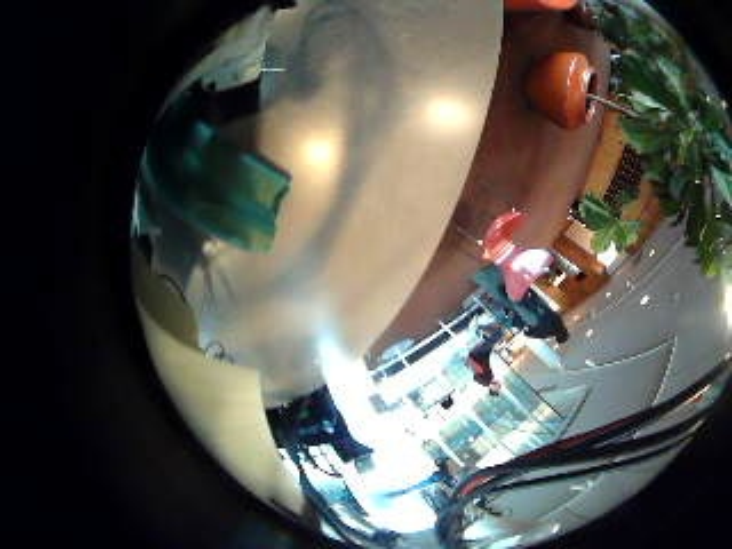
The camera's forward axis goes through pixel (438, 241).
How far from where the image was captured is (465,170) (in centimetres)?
13.3

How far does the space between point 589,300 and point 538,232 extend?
4.681 m

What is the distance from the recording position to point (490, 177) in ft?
4.585

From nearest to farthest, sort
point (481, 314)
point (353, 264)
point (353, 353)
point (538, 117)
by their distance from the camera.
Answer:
point (353, 264) → point (353, 353) → point (538, 117) → point (481, 314)

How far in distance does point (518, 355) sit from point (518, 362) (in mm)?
371

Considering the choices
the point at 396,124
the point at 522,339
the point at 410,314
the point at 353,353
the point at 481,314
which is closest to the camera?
the point at 396,124

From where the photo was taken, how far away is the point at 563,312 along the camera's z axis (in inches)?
217.23

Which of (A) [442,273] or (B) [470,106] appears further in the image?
(A) [442,273]

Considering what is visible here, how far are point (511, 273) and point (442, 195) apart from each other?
124.5 cm

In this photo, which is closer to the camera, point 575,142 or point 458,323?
point 575,142

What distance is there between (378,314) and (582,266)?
8057 millimetres

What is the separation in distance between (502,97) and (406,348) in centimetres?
352.9

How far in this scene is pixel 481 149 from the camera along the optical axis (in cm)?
114.6

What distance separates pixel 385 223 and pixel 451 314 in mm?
3268

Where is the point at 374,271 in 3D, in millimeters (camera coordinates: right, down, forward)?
(-53, 24, 133)

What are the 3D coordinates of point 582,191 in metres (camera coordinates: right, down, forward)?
(4.802, -1.717, 4.584)

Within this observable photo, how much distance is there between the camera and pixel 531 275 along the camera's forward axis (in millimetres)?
1163

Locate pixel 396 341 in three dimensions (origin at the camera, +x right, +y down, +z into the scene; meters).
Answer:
(-0.639, 1.496, 2.302)

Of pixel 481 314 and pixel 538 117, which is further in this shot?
pixel 481 314

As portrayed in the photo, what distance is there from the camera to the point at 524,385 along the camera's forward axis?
267.6 centimetres

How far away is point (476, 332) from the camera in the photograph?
2869 mm

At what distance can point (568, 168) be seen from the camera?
8.515ft

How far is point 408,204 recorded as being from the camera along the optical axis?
11.8 cm
